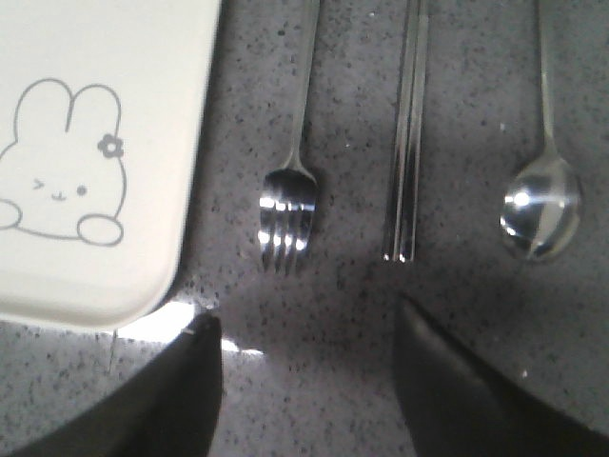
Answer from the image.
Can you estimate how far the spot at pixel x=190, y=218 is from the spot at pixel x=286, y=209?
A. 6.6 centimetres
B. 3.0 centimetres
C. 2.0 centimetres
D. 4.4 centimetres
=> D. 4.4 centimetres
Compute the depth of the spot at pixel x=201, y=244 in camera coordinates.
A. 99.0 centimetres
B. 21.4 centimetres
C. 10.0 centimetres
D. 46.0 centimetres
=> B. 21.4 centimetres
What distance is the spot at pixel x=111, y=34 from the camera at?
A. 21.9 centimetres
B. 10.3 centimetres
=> A. 21.9 centimetres
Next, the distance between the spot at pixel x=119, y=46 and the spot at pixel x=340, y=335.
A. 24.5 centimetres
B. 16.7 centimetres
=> B. 16.7 centimetres
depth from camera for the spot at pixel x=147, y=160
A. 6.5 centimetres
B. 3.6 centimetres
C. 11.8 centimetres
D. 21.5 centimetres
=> D. 21.5 centimetres
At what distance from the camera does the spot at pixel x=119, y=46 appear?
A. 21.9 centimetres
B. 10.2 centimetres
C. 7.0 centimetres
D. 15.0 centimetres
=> A. 21.9 centimetres
